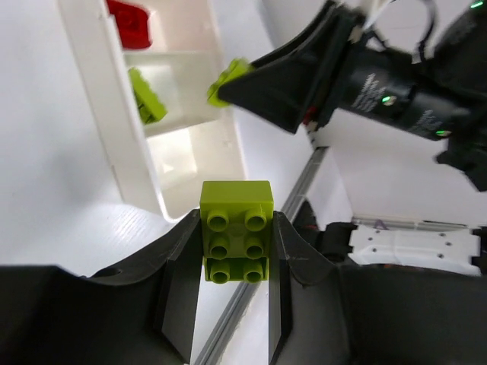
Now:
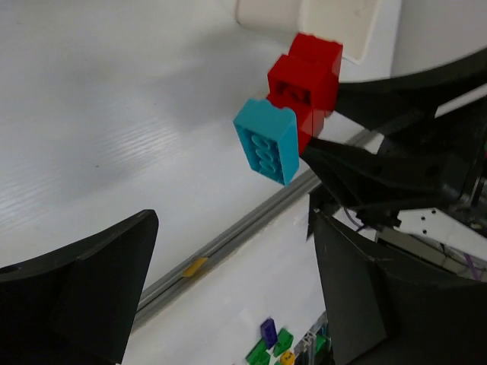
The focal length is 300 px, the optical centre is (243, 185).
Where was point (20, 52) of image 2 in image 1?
out of view
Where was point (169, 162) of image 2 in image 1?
hidden
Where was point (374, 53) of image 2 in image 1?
hidden
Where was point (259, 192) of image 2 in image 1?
[220, 299]
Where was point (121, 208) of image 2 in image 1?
out of view
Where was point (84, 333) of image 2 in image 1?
on the gripper
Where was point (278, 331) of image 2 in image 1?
out of view
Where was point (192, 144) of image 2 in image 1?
hidden
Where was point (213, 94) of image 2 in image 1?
hidden
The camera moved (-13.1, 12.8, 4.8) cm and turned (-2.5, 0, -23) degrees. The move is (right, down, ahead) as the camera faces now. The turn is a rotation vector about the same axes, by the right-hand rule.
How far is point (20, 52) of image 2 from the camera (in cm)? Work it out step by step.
Same point in image 1: out of view, so can't triangulate
Depth by eye ≈ 20.5 cm
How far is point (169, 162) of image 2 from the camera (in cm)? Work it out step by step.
Same point in image 1: hidden, so can't triangulate
Depth by eye ≈ 32.4 cm
